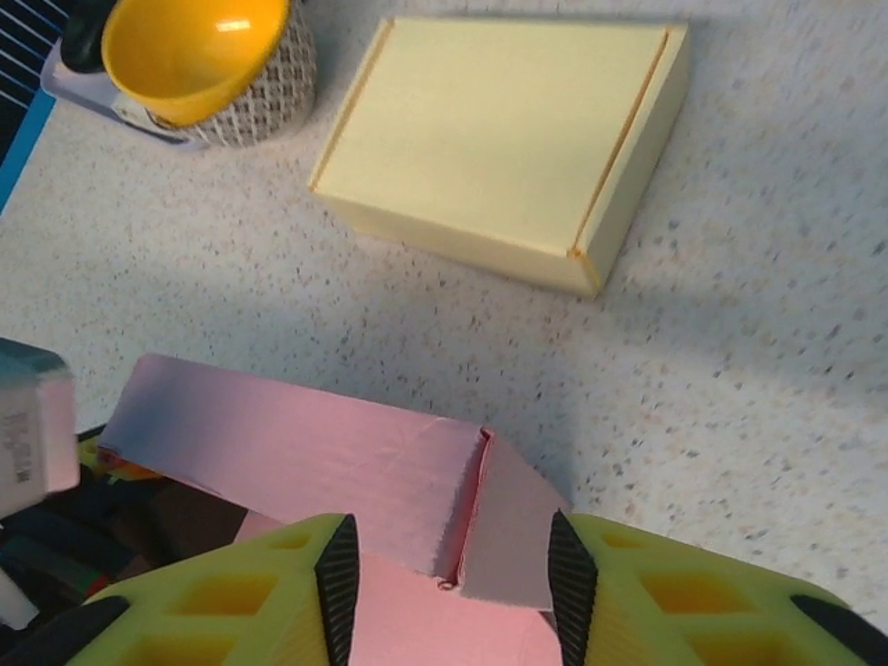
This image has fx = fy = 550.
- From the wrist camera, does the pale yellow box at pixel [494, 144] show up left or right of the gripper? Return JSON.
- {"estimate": "right"}
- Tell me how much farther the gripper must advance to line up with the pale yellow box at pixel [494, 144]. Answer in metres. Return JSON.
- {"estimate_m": 0.176}
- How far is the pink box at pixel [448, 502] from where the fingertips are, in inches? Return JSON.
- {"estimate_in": 1.6}
